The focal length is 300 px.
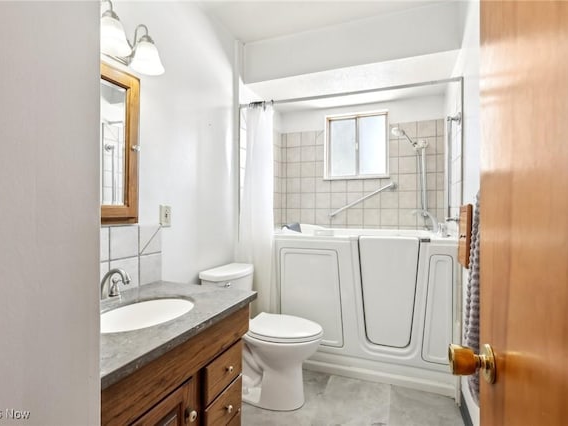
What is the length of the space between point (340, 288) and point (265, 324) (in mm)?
588

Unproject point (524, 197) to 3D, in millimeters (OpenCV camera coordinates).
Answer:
(340, -22, 412)

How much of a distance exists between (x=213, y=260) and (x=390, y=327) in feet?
4.20

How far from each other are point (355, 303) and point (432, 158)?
5.79 feet

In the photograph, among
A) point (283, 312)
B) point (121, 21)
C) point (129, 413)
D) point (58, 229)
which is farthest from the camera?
point (283, 312)

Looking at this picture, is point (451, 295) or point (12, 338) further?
point (451, 295)

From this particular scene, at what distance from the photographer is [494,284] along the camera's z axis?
53cm

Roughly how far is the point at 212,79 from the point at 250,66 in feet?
1.59

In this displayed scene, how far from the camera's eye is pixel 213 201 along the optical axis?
2063mm

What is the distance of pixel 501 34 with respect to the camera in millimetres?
502

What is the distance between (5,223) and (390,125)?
10.8 feet

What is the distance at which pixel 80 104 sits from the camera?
43cm

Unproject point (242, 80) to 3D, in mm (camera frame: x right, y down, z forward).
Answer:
(-329, -1062, 2417)

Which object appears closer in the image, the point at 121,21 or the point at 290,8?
the point at 121,21

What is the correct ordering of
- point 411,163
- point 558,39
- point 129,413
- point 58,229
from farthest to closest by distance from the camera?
point 411,163 > point 129,413 > point 58,229 > point 558,39

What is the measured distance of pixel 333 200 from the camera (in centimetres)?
335

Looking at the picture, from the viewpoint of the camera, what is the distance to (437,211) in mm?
2954

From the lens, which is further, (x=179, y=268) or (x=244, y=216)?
(x=244, y=216)

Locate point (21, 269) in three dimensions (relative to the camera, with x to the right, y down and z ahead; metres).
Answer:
(-0.30, 0.07, 0.36)

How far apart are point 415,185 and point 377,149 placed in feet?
1.88

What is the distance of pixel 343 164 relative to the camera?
3396 mm

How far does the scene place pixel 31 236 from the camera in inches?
14.6

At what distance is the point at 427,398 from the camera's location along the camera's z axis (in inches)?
72.1
